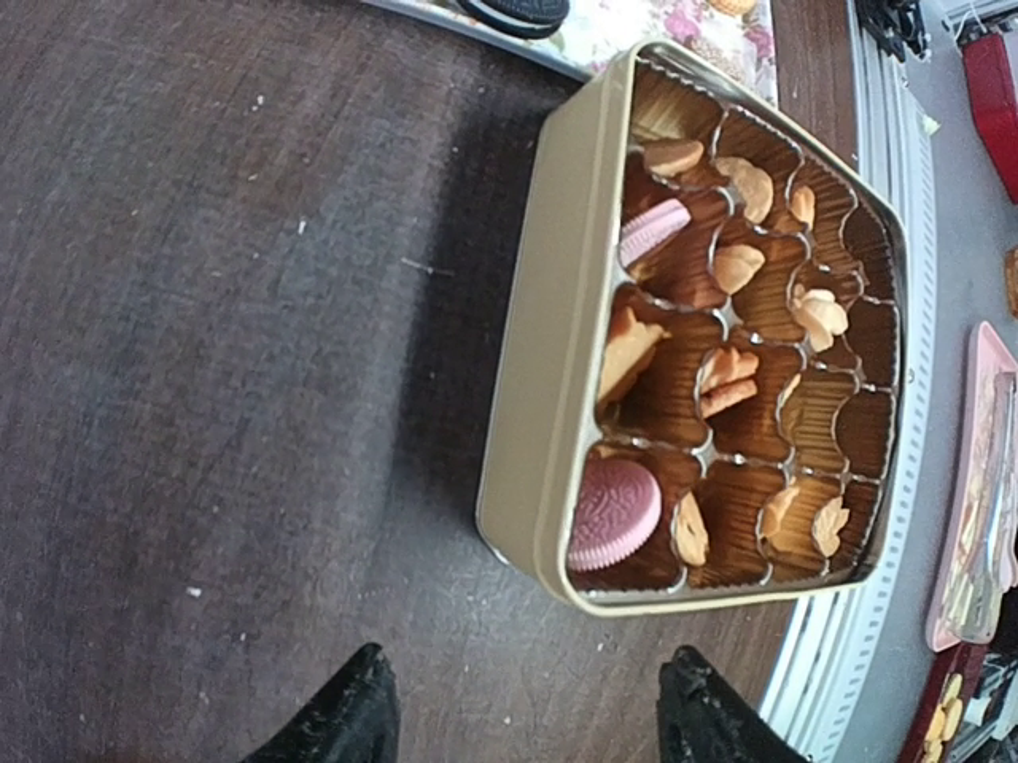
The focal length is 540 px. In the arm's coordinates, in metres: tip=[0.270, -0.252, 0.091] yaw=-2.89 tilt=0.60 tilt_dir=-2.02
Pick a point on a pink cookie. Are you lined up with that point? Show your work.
Pink cookie: pixel (621, 493)
Where the gripper would land if it went straight down: (424, 560)
Error right in the picture ≈ 0.054 m
Error up in the picture ≈ 0.024 m
Picture right, in the arm's axes = (cos(yaw), sin(yaw)) = (cos(-2.89), sin(-2.89)) = (-0.969, -0.249)
Picture up, in the arm's axes = (-sin(yaw), cos(yaw)) = (0.249, -0.969)
Move = error right · picture right + error up · picture up = 0.054 · (-0.969, -0.249) + 0.024 · (0.249, -0.969) = (-0.046, -0.037) m
New position = tip + move = (0.270, -0.252) + (-0.046, -0.037) = (0.224, -0.289) m
Distance to move = √((-0.046)² + (-0.037)²) = 0.059 m
Lined up (within 0.02 m)? 0.059 ≥ 0.02, so no
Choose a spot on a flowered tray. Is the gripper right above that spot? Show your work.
Flowered tray: pixel (598, 30)
Where the gripper would land if it went straight down: (424, 560)
Error right in the picture ≈ 0.068 m
Error up in the picture ≈ 0.217 m
Picture right, in the arm's axes = (cos(yaw), sin(yaw)) = (cos(-2.89), sin(-2.89)) = (-0.969, -0.249)
Picture up, in the arm's axes = (-sin(yaw), cos(yaw)) = (0.249, -0.969)
Move = error right · picture right + error up · picture up = 0.068 · (-0.969, -0.249) + 0.217 · (0.249, -0.969) = (-0.012, -0.227) m
New position = tip + move = (0.270, -0.252) + (-0.012, -0.227) = (0.258, -0.479) m
Distance to move = √((-0.012)² + (-0.227)²) = 0.227 m
Lined up (within 0.02 m)? 0.227 ≥ 0.02, so no
